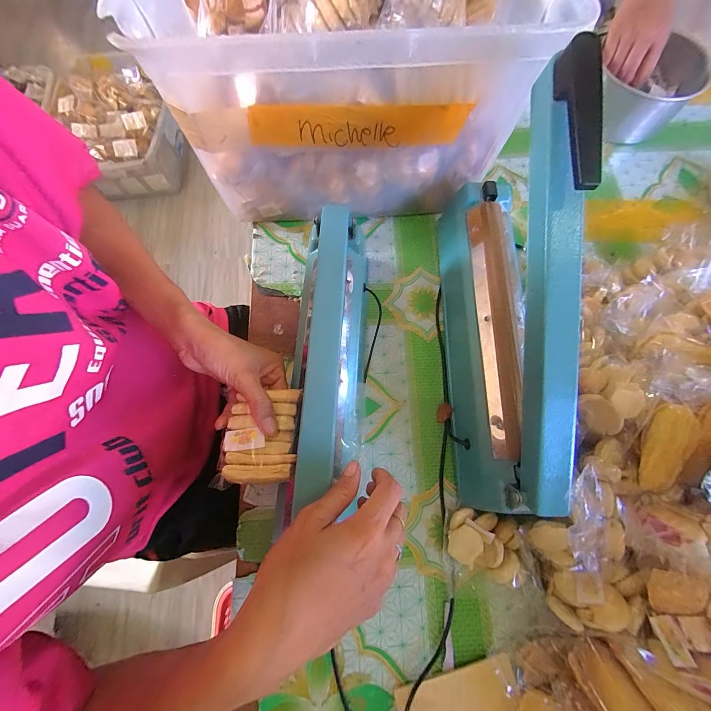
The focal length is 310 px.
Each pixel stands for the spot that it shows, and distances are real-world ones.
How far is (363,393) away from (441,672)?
28.9cm

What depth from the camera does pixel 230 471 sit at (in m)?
0.263

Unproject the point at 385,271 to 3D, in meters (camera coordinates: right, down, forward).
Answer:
(0.044, -0.124, 0.449)

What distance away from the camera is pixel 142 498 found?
26.3 centimetres

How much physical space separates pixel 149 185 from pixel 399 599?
157.4 centimetres

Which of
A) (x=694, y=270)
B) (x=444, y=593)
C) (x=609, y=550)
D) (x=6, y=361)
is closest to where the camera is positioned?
(x=6, y=361)

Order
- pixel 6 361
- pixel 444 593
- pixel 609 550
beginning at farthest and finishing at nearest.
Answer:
pixel 444 593, pixel 609 550, pixel 6 361

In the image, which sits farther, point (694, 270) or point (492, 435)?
point (694, 270)

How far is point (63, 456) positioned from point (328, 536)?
205mm

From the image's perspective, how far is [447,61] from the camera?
0.845ft

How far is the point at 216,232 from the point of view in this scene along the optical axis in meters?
1.236

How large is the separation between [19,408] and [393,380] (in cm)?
33.5

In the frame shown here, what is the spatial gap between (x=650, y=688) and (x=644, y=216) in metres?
0.561

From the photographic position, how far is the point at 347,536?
18.8cm

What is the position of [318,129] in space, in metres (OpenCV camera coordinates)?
(-0.039, -0.238, 0.323)

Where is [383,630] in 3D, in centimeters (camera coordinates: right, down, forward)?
(2.9, 28.4, 31.5)

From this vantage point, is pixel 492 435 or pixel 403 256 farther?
pixel 403 256

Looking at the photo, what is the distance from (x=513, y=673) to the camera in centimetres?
29.5

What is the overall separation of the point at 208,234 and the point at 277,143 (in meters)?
1.064

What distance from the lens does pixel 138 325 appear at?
325 millimetres

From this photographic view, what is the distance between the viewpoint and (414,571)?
33.4cm

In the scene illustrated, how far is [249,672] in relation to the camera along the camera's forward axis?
162 mm

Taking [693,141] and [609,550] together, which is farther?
[693,141]
